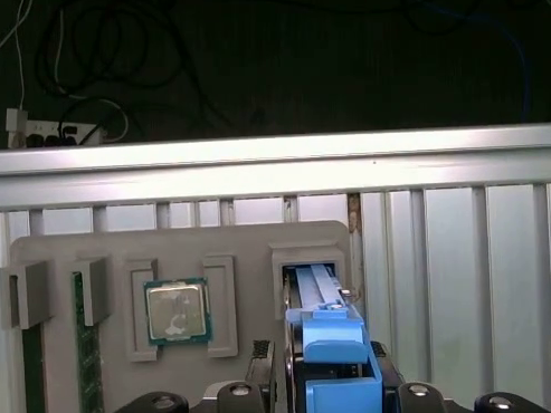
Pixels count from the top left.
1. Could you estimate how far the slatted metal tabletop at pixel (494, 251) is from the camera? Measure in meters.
0.278m
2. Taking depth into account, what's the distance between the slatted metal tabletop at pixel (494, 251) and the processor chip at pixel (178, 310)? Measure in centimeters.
20.0cm
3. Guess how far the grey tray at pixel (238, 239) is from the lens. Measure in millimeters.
272mm
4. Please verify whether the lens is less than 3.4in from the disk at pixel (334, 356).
No
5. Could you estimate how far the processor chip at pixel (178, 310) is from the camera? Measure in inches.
10.3in
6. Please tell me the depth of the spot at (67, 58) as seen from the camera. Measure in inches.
44.0in
